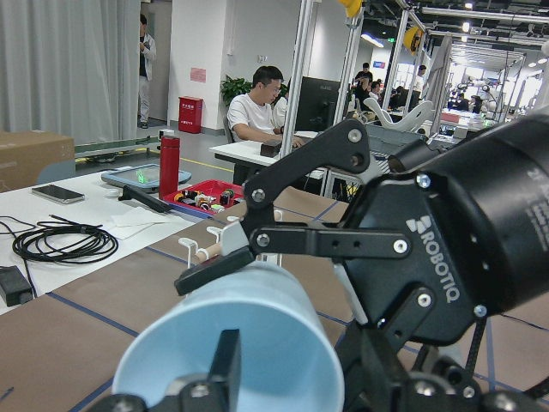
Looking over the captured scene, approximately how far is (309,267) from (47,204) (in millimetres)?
840

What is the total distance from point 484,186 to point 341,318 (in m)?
0.624

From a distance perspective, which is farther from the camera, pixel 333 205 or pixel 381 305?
pixel 333 205

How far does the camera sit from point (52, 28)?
3525mm

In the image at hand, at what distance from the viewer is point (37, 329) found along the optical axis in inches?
23.48

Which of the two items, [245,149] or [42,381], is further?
[245,149]

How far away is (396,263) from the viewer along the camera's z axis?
0.566 feet

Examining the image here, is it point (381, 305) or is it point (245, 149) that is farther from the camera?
point (245, 149)

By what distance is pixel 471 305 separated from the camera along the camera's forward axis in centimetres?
17.4

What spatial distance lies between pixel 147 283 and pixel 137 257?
104mm

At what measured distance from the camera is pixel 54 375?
521 mm

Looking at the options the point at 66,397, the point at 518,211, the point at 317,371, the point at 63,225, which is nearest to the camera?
the point at 518,211

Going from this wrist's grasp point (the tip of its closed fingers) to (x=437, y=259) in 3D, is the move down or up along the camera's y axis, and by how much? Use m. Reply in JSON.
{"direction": "up", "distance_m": 0.035}

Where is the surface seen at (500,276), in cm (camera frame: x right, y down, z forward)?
(8.8, 2.7, 15.6)

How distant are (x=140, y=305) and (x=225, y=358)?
611mm

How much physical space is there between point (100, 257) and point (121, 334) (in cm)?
40.5

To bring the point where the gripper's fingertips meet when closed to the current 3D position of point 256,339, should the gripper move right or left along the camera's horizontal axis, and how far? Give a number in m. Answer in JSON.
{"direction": "left", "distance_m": 0.022}

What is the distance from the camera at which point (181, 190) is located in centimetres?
138.2

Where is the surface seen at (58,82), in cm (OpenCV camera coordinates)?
(-203.6, -116.7, 371.0)

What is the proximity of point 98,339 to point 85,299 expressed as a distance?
11.3cm

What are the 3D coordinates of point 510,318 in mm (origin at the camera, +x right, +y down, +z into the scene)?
(488, 232, 826)

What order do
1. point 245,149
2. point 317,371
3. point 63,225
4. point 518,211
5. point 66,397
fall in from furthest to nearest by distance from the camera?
1. point 245,149
2. point 63,225
3. point 66,397
4. point 317,371
5. point 518,211

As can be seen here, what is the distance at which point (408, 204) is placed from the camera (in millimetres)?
171

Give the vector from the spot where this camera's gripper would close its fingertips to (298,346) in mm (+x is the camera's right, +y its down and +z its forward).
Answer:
(-2, 7, 24)

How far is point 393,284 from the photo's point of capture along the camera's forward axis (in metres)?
0.174

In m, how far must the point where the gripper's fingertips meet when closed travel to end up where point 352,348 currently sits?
0.030

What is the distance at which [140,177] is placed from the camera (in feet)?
4.855
